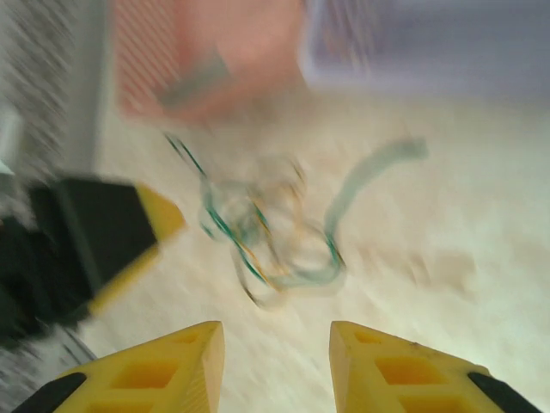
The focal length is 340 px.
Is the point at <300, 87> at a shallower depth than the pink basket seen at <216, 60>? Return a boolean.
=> false
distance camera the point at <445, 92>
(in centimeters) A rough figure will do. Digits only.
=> 21
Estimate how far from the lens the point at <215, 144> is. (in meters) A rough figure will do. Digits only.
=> 0.35
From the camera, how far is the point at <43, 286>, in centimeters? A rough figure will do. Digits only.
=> 14
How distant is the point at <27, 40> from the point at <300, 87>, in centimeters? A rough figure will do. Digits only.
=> 46
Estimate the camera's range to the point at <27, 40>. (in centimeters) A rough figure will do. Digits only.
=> 49
